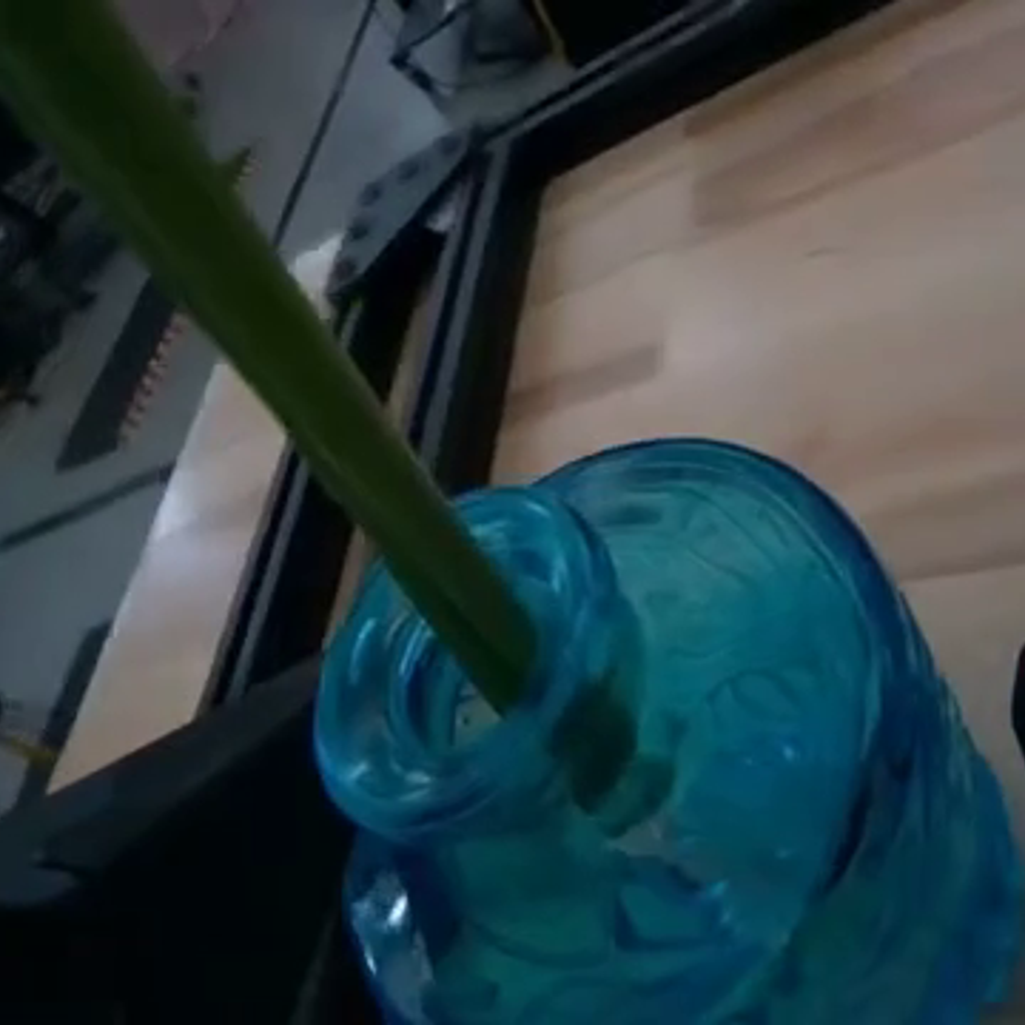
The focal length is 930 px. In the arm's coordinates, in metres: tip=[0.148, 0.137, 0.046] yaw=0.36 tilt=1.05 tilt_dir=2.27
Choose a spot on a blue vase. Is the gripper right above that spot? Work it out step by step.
Blue vase: pixel (644, 770)
Where the gripper would land: (706, 681)
Error right in the image ≈ 0.002 m
Error up in the image ≈ -0.017 m
Image right, in the arm's axes = (cos(yaw), sin(yaw)) = (cos(0.36), sin(0.36)) = (0.936, 0.352)
Image up, in the arm's axes = (-sin(yaw), cos(yaw)) = (-0.352, 0.936)
Move = error right · image right + error up · image up = 0.002 · (0.936, 0.352) + (-0.017) · (-0.352, 0.936) = (0.008, -0.015) m
Target = tip + move = (0.148, 0.137) + (0.008, -0.015) = (0.156, 0.122) m
Distance to move = √(0.008² + (-0.015)²) = 0.017 m
Lined up (within 0.02 m)? 0.017 < 0.02, so yes
